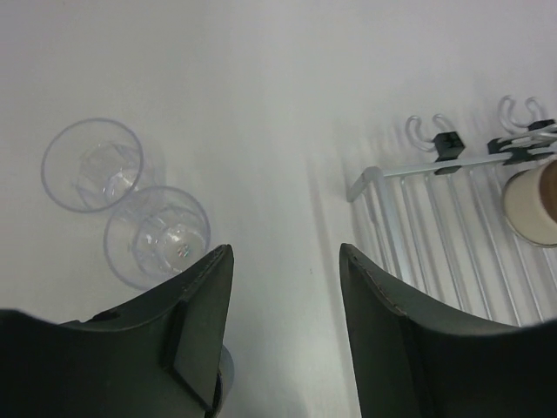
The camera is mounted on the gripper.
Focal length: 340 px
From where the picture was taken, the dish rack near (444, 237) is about 14 inches away.
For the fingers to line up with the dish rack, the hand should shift 7 inches right.
